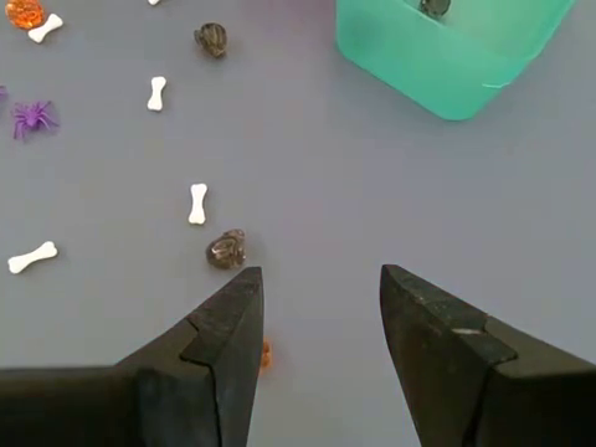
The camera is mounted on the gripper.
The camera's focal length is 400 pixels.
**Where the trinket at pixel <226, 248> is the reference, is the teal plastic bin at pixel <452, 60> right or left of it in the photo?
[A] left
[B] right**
B

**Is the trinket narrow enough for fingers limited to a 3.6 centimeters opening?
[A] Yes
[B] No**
A

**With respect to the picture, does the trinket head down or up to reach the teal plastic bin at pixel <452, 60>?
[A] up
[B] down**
A

